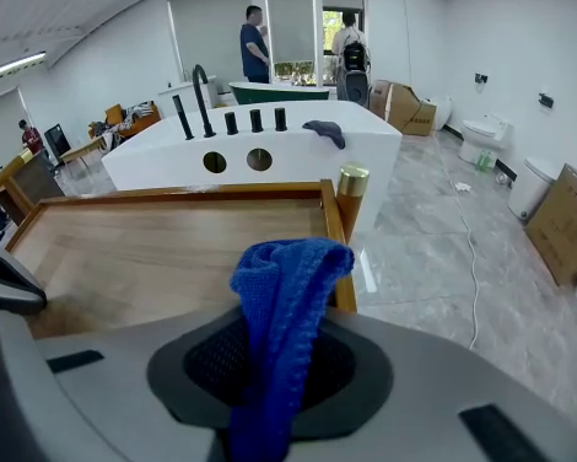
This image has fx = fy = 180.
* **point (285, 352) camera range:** 7.4 cm
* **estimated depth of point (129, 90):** 241.4 cm
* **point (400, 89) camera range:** 184.7 cm
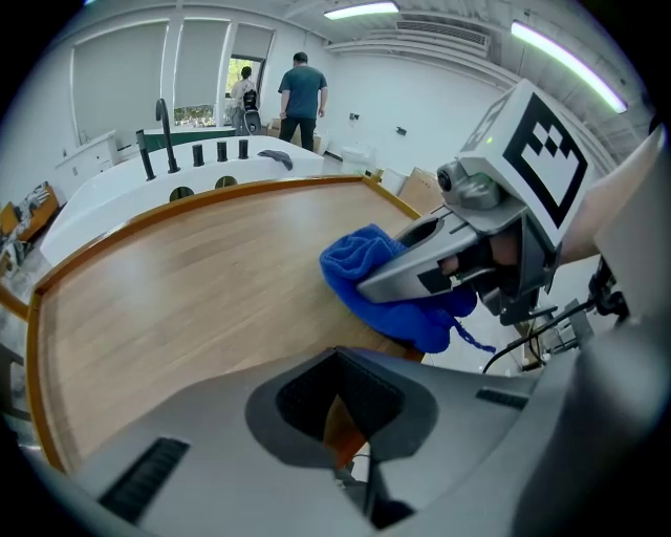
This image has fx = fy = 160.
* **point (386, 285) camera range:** 11.5 cm
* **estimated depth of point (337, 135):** 308.5 cm
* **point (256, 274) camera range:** 14.1 cm
